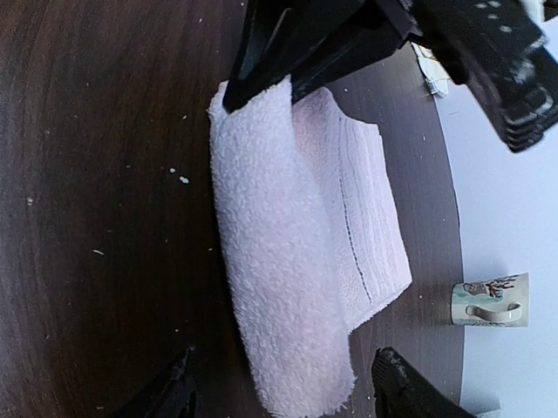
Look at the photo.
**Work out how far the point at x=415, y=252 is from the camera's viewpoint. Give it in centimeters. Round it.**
32 centimeters

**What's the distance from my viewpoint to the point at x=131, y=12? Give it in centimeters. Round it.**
12 centimeters

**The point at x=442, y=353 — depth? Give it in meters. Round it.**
0.38 meters

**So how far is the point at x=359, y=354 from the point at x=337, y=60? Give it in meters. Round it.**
0.21 meters

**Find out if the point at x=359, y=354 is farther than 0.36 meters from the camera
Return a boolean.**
False

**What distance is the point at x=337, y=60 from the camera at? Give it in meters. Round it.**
0.11 meters

